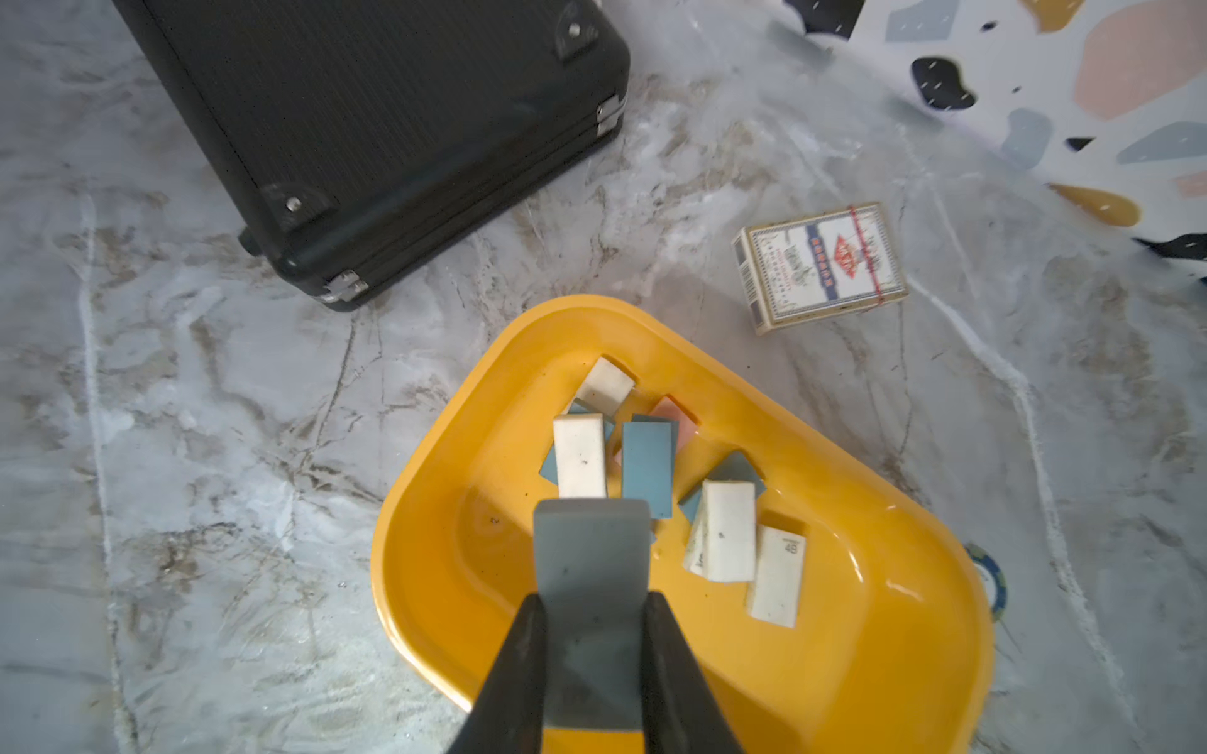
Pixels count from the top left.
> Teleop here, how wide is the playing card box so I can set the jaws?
5.6 centimeters
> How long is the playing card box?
9.1 centimeters
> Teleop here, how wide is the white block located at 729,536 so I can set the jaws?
2.5 centimeters
